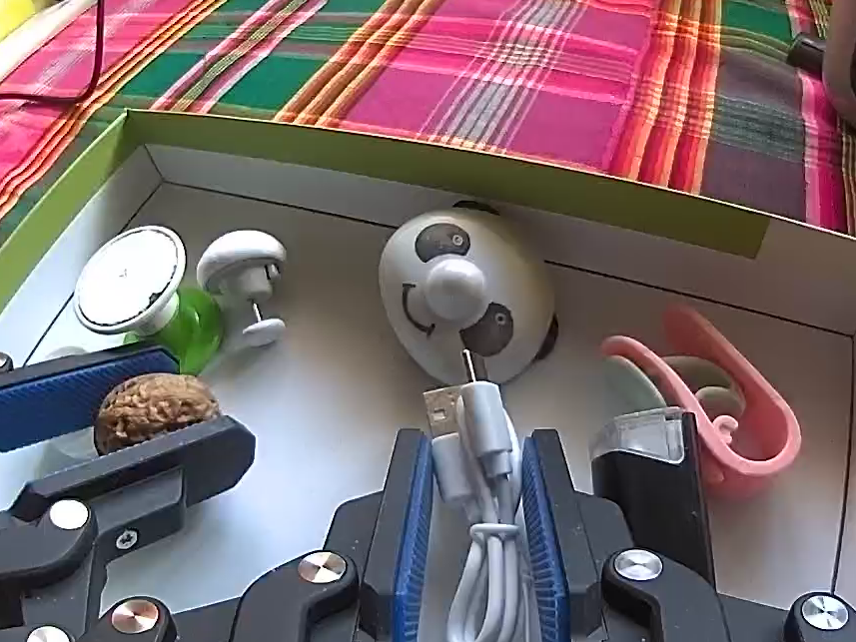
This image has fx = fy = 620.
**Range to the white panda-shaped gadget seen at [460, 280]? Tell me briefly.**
In camera coordinates, the white panda-shaped gadget seen at [460, 280] has a depth of 13.6 cm.

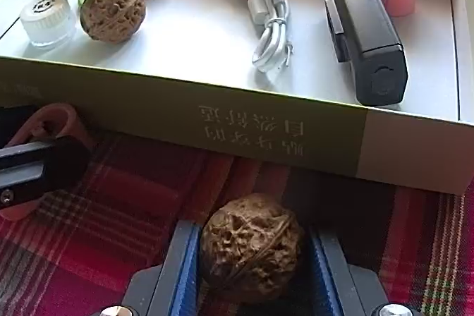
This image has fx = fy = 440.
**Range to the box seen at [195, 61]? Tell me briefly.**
In camera coordinates, the box seen at [195, 61] has a depth of 18.4 cm.

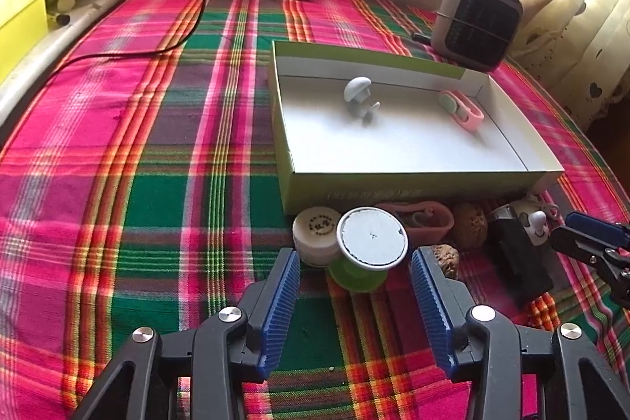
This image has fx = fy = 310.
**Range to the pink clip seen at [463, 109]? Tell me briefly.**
In camera coordinates, the pink clip seen at [463, 109] has a depth of 27.7 cm.

